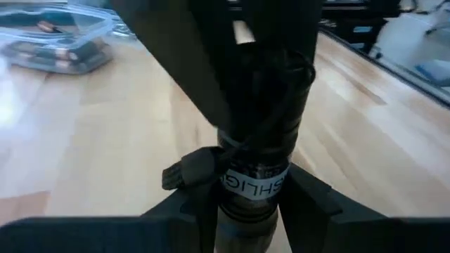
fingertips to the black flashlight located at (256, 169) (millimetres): 38
